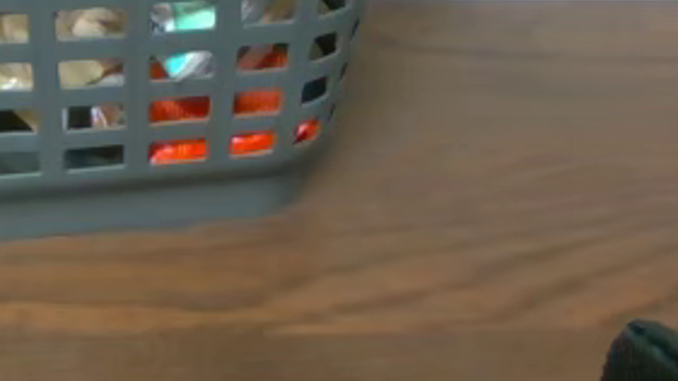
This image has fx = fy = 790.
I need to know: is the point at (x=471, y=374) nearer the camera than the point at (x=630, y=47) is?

Yes

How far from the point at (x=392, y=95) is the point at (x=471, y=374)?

22.0 centimeters

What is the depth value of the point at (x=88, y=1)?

27.5 centimeters

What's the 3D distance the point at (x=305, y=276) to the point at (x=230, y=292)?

3.6 centimeters

